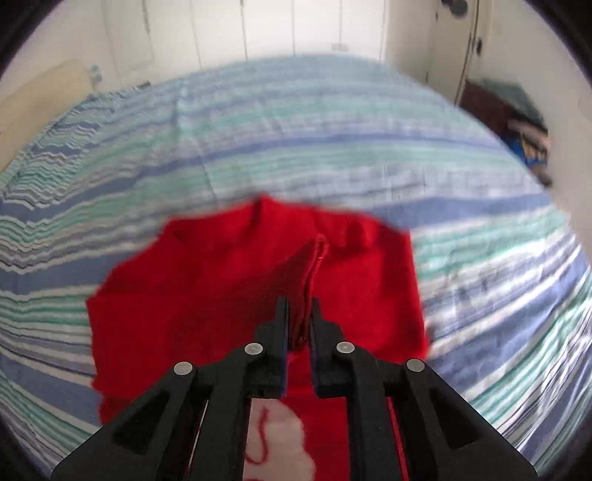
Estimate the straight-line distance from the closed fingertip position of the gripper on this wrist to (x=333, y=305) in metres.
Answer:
0.091

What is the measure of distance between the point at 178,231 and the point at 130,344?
0.158 metres

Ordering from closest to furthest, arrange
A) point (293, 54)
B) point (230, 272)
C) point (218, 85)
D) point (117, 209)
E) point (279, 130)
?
point (230, 272) → point (117, 209) → point (279, 130) → point (218, 85) → point (293, 54)

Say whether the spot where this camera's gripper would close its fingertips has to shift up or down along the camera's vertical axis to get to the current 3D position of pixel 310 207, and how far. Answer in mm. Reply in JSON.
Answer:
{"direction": "up", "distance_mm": 81}

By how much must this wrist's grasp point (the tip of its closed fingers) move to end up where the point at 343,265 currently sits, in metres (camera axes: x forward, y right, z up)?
(0.102, 0.052, 0.013)

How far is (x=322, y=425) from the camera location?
14.7 centimetres

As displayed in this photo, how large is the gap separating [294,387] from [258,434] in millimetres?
56

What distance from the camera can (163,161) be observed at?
424 millimetres

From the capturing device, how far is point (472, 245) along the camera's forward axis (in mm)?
245

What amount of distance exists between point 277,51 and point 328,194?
1.881m

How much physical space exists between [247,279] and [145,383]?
0.542ft

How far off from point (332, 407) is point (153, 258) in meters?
0.266

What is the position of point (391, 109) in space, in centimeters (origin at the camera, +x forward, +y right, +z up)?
(51.3, 27.4, 37.8)

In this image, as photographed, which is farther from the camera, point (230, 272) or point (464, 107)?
point (464, 107)

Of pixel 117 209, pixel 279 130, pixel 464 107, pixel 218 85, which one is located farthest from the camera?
pixel 464 107

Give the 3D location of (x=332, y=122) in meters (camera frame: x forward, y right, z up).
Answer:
(0.459, 0.086, 0.277)

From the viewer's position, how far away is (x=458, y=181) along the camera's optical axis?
322 mm

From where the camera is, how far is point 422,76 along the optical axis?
1.803m

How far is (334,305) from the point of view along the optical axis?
0.688ft

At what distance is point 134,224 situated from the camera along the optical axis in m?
0.312

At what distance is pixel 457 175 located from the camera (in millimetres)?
332

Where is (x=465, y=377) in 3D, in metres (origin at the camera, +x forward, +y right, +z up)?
(0.153, 0.177, -0.138)

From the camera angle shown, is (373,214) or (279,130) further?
(279,130)

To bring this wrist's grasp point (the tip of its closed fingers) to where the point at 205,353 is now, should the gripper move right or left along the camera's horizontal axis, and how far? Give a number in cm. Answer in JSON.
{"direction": "left", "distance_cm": 8.2}

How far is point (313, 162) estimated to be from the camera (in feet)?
1.198

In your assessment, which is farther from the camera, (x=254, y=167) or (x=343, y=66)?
(x=343, y=66)

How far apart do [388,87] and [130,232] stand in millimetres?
940
